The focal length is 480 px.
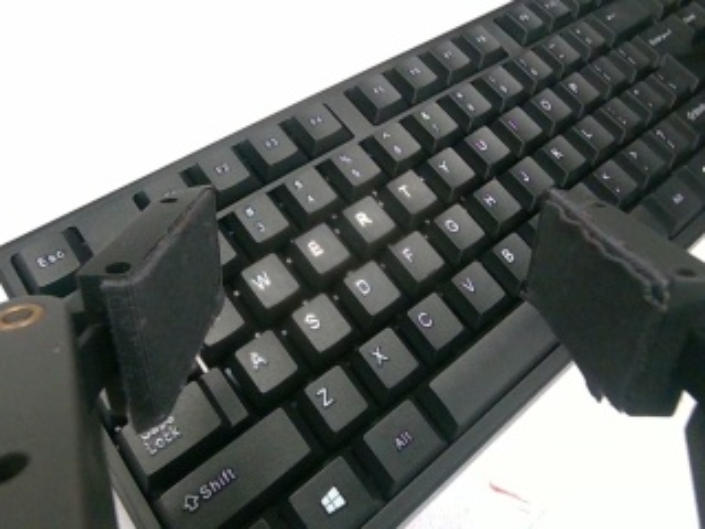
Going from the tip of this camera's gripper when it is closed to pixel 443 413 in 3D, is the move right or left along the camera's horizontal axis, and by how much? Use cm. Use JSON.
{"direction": "right", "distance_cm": 2.3}

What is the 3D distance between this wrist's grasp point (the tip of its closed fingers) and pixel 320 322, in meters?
0.038

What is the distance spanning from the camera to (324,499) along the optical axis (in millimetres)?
119

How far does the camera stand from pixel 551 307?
0.333 ft

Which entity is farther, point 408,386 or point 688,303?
point 408,386

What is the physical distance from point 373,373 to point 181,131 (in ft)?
0.391

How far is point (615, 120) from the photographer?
0.192 meters

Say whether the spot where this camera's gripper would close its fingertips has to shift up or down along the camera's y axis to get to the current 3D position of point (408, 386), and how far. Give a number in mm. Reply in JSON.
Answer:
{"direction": "down", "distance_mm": 40}

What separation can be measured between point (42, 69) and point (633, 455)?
10.06 inches

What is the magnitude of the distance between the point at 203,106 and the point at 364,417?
0.136 m

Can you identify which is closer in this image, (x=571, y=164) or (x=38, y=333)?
(x=38, y=333)

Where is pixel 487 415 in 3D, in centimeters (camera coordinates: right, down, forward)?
(3.9, 4.4, 13.9)

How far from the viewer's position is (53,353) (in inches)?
2.51

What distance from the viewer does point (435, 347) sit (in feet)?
0.457

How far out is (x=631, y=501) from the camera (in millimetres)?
148

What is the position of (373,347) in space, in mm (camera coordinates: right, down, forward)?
(6, 24, 137)

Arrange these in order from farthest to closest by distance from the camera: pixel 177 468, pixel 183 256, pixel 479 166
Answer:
1. pixel 479 166
2. pixel 177 468
3. pixel 183 256

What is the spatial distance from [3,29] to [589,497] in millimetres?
276

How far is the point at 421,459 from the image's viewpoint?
127mm

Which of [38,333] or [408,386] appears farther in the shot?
[408,386]

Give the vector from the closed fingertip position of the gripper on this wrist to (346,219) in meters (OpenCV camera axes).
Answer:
(-0.005, -0.010, 0.045)

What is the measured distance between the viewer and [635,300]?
0.254 feet

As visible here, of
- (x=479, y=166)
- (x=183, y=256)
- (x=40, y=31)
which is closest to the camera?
(x=183, y=256)

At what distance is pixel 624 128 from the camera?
0.190 metres

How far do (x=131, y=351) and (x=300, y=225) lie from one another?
0.084 meters

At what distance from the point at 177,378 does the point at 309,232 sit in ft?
0.232

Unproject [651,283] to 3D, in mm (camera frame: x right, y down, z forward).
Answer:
(47, 3, 75)
